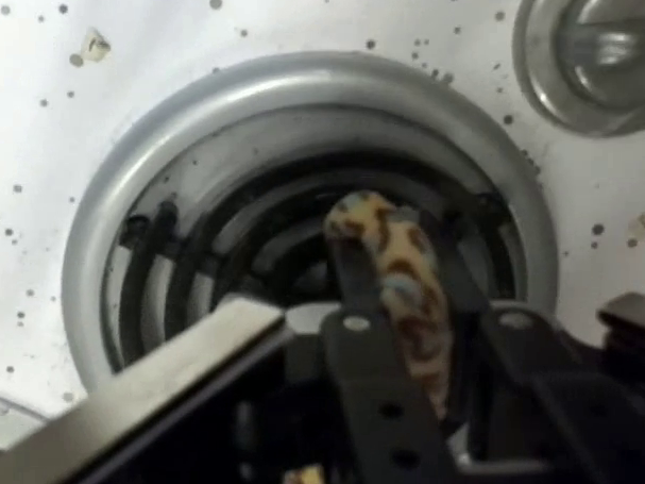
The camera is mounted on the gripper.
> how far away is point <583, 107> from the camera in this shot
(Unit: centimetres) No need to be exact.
Close to 21 centimetres.
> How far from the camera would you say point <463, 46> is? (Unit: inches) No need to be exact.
Somewhere near 8 inches.
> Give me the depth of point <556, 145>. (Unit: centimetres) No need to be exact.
About 22 centimetres.
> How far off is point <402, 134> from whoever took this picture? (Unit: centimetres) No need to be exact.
Around 20 centimetres.
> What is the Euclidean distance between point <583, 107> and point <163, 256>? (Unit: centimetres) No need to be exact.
approx 12 centimetres
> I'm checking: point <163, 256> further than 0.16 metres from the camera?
Yes.
